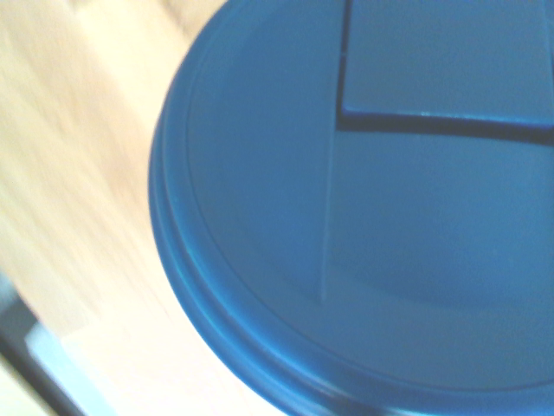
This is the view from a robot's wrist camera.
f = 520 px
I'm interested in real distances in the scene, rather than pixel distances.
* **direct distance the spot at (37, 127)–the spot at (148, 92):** 0.076 m
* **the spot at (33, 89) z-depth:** 0.340 m
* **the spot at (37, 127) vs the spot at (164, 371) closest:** the spot at (37, 127)
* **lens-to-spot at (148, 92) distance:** 0.347 m
